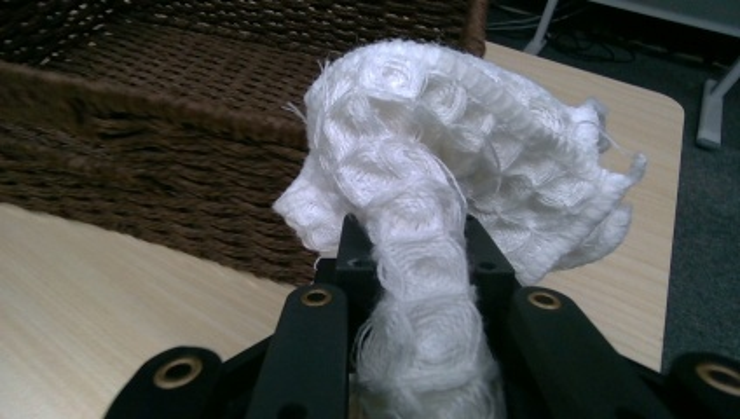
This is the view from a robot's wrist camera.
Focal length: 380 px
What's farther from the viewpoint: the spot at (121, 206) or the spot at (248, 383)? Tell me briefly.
I'd go with the spot at (121, 206).
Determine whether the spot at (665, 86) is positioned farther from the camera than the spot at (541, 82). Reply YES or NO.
YES
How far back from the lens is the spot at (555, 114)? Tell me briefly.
Estimated at 9.1 cm.
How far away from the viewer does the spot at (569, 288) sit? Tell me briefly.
The depth is 23.2 cm.
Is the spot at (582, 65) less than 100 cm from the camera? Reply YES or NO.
NO
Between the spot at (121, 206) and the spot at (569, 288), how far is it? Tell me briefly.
They're about 27.2 cm apart.
